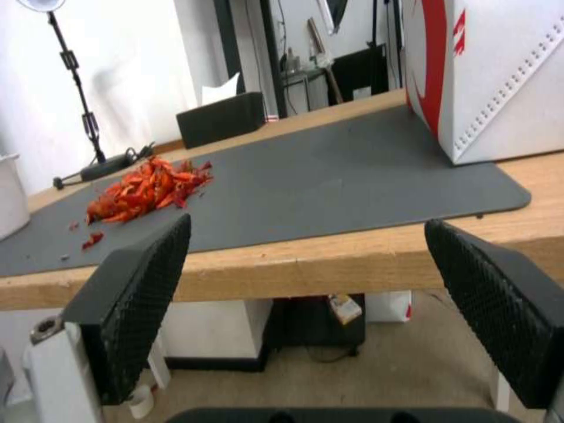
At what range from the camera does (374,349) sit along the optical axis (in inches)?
43.47

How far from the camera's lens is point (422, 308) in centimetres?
120.9

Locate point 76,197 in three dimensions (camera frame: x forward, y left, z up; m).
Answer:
(0.609, 0.448, 0.025)

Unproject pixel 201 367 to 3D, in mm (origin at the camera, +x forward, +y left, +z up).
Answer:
(1245, 359, -508)

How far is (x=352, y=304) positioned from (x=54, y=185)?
107.3 cm

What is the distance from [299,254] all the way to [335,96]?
8.593 ft

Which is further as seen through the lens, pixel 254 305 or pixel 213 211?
pixel 254 305

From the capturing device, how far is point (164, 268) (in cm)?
9.4

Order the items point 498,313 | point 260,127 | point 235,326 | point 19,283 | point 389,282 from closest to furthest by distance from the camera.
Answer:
1. point 498,313
2. point 389,282
3. point 19,283
4. point 260,127
5. point 235,326

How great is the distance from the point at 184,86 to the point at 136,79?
0.192 metres

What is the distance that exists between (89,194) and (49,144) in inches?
27.80

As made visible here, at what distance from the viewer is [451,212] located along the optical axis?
18.4 cm

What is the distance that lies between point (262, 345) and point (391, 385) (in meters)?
0.508

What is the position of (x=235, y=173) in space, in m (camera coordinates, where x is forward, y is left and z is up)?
(0.417, 0.071, 0.043)

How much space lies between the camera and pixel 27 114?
1.063m

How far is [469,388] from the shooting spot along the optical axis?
90.2 centimetres

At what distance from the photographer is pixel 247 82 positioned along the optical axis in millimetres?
1069

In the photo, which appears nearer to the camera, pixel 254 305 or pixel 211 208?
pixel 211 208

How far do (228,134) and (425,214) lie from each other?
65.7 centimetres

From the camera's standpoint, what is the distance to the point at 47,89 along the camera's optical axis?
100.7 centimetres

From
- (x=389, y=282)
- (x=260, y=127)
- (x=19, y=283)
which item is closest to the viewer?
(x=389, y=282)

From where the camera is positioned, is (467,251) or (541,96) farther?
(541,96)

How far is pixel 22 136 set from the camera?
3.617ft
